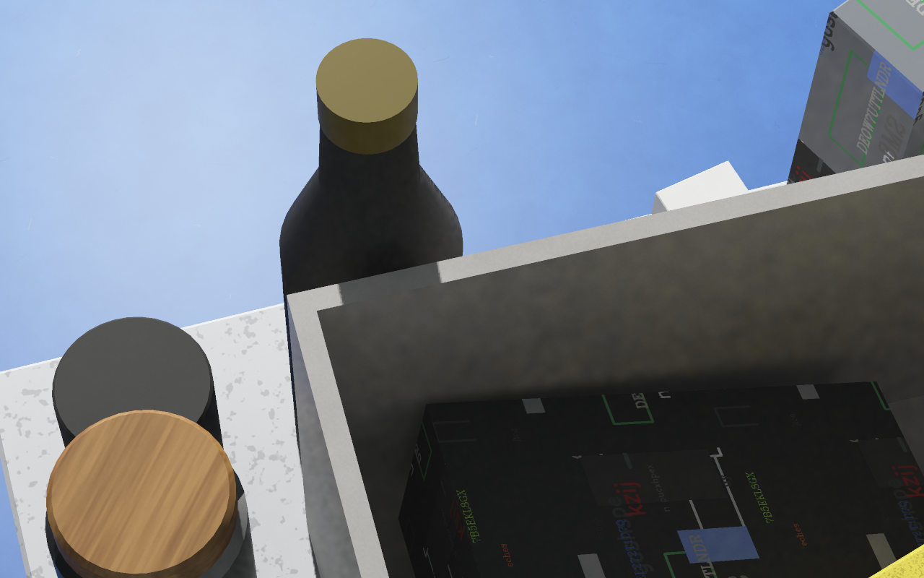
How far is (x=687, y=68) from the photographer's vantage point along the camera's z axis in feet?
6.558

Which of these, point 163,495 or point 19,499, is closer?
point 163,495

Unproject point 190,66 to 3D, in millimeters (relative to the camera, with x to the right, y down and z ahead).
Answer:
(-220, -181, 1991)

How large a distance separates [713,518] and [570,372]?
71 mm

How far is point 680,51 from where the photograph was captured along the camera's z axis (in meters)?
2.007

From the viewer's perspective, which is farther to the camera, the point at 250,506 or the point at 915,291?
the point at 250,506

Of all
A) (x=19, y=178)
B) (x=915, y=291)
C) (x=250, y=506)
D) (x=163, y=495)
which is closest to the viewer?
(x=163, y=495)

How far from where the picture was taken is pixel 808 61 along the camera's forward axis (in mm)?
2005

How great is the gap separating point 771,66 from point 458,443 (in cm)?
124.3

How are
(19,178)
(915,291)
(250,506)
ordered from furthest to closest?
(19,178) > (250,506) > (915,291)

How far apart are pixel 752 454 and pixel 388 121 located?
0.196 metres

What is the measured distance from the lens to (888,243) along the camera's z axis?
812 millimetres

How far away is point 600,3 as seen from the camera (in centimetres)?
202.9

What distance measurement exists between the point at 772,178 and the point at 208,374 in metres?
1.148

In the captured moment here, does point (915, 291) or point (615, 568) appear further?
point (915, 291)

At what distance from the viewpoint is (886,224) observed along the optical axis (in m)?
0.800

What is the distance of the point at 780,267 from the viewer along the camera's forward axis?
807mm

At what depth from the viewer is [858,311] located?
2.791ft

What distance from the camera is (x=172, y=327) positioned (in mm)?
865

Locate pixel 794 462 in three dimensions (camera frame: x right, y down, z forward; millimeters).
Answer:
(113, 59, 830)

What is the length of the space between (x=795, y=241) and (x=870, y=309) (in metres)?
0.071

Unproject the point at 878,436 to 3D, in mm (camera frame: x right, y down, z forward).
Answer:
(144, 51, 847)

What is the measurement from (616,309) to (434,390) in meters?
0.067
